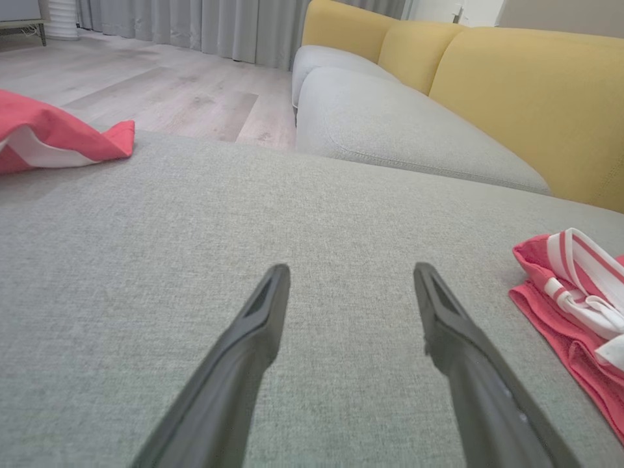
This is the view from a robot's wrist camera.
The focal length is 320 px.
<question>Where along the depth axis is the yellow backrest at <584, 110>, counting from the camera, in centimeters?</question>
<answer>I'd estimate 67.3 centimeters.</answer>
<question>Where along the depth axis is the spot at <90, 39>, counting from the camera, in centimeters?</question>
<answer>I'd estimate 274.8 centimeters.</answer>
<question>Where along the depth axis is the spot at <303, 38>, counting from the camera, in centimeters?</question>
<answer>I'd estimate 259.0 centimeters.</answer>
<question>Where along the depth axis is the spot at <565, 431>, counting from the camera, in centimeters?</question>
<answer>I'd estimate 14.7 centimeters.</answer>
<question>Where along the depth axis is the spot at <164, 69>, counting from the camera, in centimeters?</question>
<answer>I'd estimate 236.3 centimeters.</answer>
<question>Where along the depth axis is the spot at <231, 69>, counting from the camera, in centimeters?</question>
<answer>I'd estimate 282.9 centimeters.</answer>
